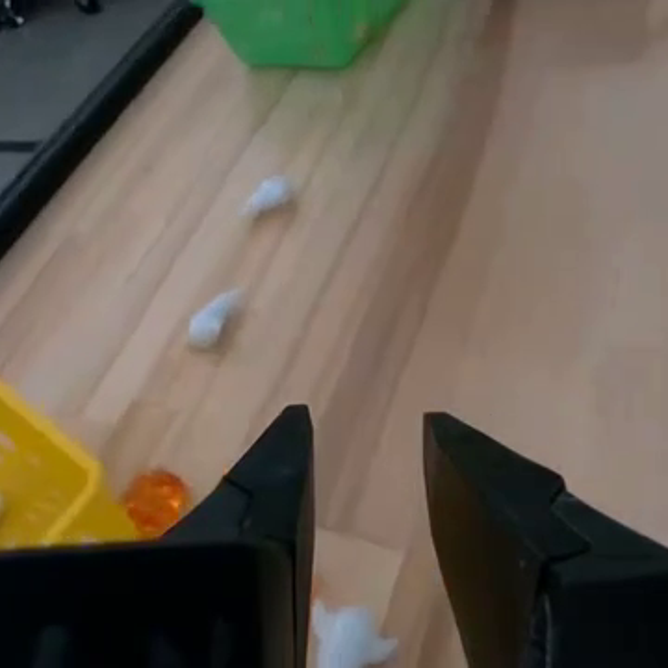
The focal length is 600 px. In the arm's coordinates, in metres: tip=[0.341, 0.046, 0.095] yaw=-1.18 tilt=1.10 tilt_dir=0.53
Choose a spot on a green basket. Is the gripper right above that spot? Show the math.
Green basket: at (286, 34)
Where the gripper would land: (464, 610)
Gap right in the picture ≈ -0.060 m
Gap up in the picture ≈ 0.332 m
Picture right, in the arm's axes = (cos(yaw), sin(yaw)) = (cos(-1.18), sin(-1.18)) = (0.381, -0.925)
Picture up, in the arm's axes = (-sin(yaw), cos(yaw)) = (0.925, 0.381)
Move = gap right × picture right + gap up × picture up = -0.060 × (0.381, -0.925) + 0.332 × (0.925, 0.381) = (0.284, 0.182) m
Target = tip + move = (0.341, 0.046) + (0.284, 0.182) = (0.625, 0.228) m
Distance to move = √(0.284² + 0.182²) = 0.337 m
Lined up (within 0.02 m)? 0.337 ≥ 0.02, so no
